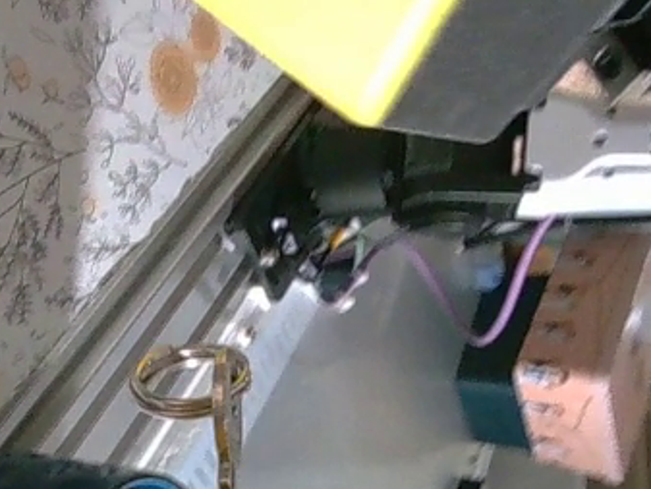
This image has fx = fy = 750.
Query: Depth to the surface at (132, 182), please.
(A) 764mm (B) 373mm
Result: (B) 373mm
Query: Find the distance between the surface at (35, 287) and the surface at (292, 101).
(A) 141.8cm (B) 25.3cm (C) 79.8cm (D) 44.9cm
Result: (B) 25.3cm
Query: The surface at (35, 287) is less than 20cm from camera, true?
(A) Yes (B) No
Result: (B) No
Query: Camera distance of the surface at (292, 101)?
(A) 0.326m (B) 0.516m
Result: (B) 0.516m
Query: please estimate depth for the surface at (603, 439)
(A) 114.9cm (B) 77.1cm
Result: (B) 77.1cm
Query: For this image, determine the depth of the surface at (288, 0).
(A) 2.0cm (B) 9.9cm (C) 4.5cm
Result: (B) 9.9cm
